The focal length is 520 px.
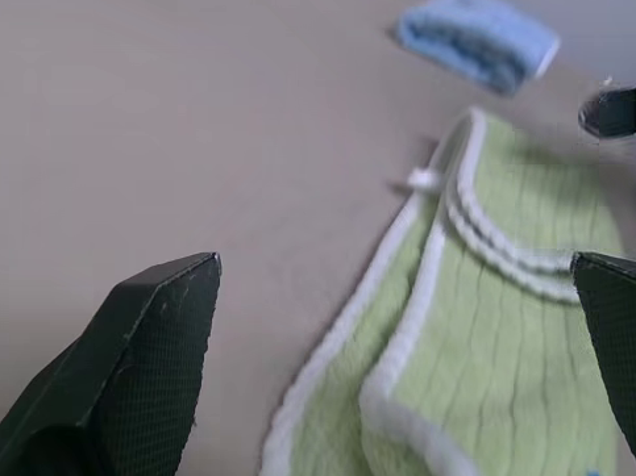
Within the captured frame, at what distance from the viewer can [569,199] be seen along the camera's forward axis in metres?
0.368

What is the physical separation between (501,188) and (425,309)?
0.136m

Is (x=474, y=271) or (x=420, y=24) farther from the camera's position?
(x=420, y=24)

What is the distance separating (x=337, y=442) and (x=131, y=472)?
0.119 meters

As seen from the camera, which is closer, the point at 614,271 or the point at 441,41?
the point at 614,271

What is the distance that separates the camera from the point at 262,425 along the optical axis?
0.174 m

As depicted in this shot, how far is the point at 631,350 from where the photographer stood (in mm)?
79

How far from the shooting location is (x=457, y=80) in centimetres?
52.7

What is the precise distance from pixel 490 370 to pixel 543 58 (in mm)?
401

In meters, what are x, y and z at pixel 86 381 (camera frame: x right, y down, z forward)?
(-0.027, 0.017, 0.062)

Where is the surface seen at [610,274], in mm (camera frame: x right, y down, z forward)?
(50, 6, 86)

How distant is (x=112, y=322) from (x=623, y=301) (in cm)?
7.8

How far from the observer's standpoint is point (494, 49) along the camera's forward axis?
20.22 inches

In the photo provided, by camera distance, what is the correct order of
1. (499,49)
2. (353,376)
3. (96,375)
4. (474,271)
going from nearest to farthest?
(96,375)
(353,376)
(474,271)
(499,49)

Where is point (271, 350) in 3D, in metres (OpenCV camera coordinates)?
(-0.017, 0.043, 0.198)

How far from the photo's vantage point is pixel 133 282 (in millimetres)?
81

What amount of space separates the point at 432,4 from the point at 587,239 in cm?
33.7

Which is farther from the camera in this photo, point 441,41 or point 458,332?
point 441,41

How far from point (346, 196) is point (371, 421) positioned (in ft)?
0.476

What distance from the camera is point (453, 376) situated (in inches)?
8.36

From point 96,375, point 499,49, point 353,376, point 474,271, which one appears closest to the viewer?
point 96,375

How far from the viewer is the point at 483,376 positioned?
0.218m

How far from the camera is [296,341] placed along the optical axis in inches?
8.06
